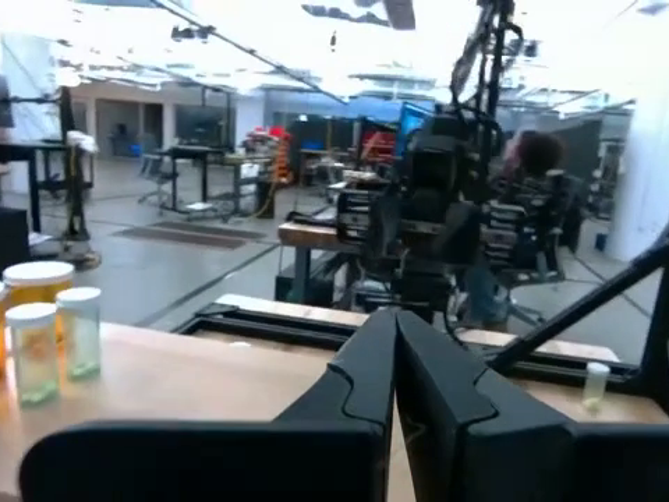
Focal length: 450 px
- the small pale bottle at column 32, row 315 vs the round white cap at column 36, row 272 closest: small pale bottle
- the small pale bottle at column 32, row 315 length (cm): 6.7
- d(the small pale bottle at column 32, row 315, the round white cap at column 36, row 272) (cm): 8.2
